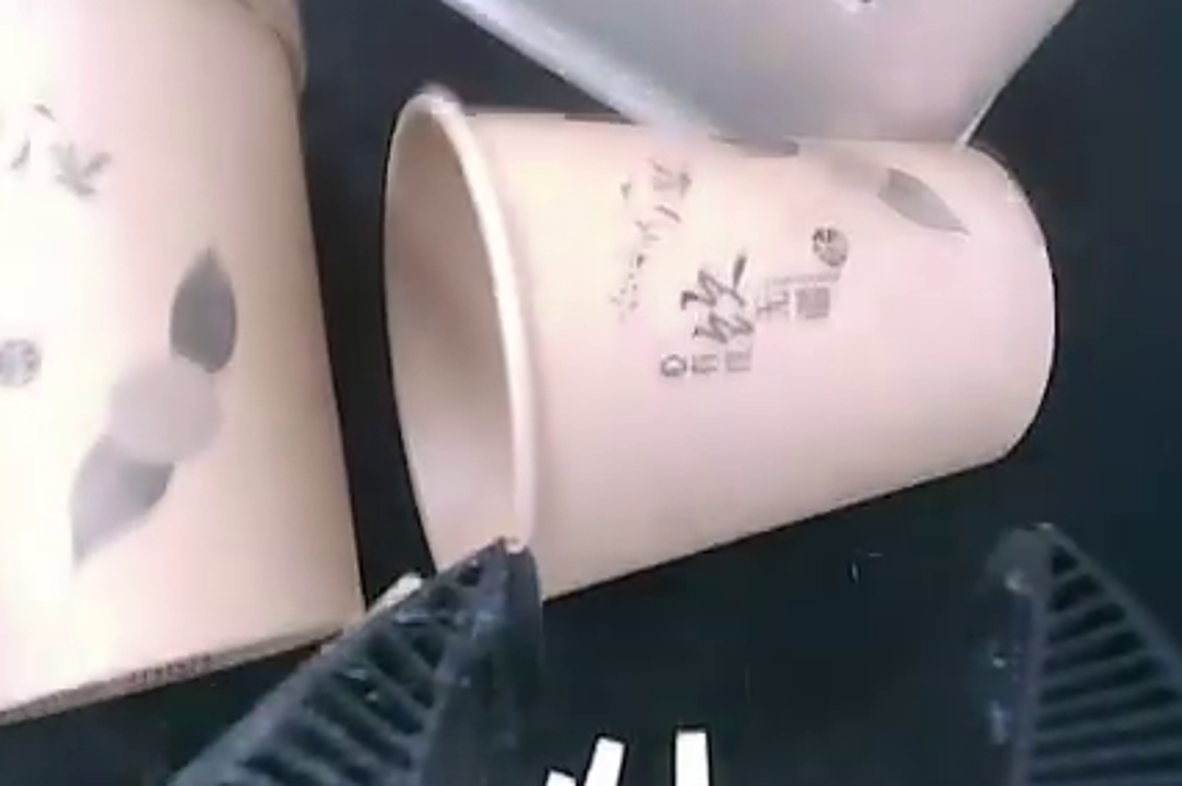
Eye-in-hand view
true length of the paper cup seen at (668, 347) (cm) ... 10.6
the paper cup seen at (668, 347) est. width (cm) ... 5.5
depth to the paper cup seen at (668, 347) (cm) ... 14.8
